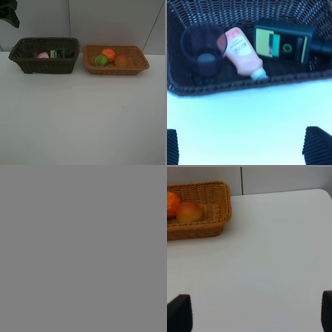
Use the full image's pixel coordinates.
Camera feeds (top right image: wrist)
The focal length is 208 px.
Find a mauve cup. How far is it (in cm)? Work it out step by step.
Pixel: (202, 51)
Endpoints: (195, 72), (209, 22)
Size in the image = √((209 − 195)² + (72 − 22)²) = 52 px
Actual size ≈ 9.3 cm
Depth = focal length × actual size / size in the image = 208 × 9.3 / 52 = 37.2 cm
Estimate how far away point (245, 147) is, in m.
0.365
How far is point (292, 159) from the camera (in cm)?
36.1
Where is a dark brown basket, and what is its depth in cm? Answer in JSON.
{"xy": [237, 84], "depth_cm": 30.7}
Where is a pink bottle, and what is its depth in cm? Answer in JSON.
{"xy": [242, 55], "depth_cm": 36.9}
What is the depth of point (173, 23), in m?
0.385
